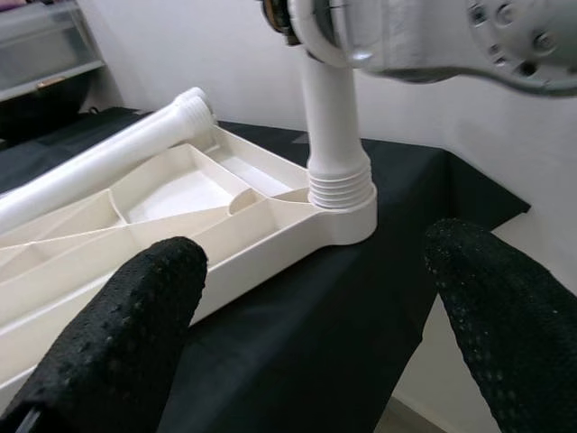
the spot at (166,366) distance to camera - 2.9 in.
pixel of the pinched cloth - Pinched cloth not visible.
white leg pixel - (334,118)
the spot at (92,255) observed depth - 12.8 in.
